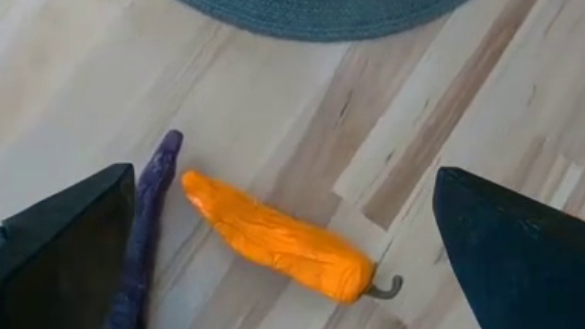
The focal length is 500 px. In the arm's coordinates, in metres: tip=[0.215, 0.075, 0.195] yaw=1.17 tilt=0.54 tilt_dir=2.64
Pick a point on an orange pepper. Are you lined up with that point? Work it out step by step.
Orange pepper: at (278, 237)
Spot straight below the gripper: (249, 196)
Gap right in the picture ≈ 0.016 m
Gap up in the picture ≈ -0.023 m
Picture right, in the arm's axes = (cos(yaw), sin(yaw)) = (cos(1.17), sin(1.17)) = (0.390, 0.921)
Picture up, in the arm's axes = (-sin(yaw), cos(yaw)) = (-0.921, 0.390)
Move = gap right · picture right + gap up · picture up = 0.016 · (0.390, 0.921) + (-0.023) · (-0.921, 0.390) = (0.027, 0.006) m
Target = tip + move = (0.215, 0.075) + (0.027, 0.006) = (0.242, 0.081) m
Distance to move = √(0.027² + 0.006²) = 0.028 m
Lined up (within 0.02 m)? 0.028 ≥ 0.02, so no
